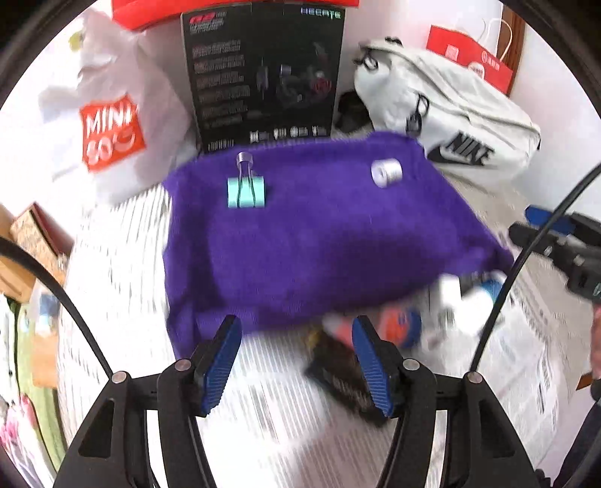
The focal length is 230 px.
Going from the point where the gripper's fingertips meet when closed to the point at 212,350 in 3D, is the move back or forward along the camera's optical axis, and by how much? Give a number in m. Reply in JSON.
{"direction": "back", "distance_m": 0.044}

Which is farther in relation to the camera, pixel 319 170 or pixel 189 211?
pixel 319 170

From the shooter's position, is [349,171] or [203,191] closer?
[203,191]

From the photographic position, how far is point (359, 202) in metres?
0.256

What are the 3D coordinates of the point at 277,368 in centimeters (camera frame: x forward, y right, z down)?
(16.3, -1.5, 8.4)

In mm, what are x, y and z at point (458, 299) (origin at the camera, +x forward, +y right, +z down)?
(170, 147, 36)

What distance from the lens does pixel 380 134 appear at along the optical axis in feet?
0.976

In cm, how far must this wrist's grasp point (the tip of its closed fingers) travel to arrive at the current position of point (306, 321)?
4.9

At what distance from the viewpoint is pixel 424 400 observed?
0.052 metres

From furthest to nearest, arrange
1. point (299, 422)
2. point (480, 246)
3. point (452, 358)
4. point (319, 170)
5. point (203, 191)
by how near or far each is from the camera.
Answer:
1. point (319, 170)
2. point (203, 191)
3. point (480, 246)
4. point (452, 358)
5. point (299, 422)

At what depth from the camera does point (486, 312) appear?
6.11 inches

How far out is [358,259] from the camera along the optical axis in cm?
21.3

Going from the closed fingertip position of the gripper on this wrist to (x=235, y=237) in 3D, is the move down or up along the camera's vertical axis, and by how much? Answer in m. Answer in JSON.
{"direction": "up", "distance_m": 0.057}

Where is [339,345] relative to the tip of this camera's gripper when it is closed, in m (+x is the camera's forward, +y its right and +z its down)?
(0.033, 0.032, 0.030)

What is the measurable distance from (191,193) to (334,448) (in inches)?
10.92

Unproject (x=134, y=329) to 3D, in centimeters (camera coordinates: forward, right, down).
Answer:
(16.6, -15.0, 6.4)

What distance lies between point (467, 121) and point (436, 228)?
19.9cm

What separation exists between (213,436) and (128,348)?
0.354ft

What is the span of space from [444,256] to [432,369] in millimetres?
125

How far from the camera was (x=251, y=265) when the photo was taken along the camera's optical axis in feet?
0.677

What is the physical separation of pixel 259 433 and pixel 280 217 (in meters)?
0.202

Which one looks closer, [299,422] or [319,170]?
[299,422]

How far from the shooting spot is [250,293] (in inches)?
7.53

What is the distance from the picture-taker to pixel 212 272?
0.200 meters

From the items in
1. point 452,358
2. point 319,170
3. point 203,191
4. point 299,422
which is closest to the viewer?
point 299,422

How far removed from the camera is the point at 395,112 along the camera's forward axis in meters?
0.269

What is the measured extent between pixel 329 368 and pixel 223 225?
171 millimetres
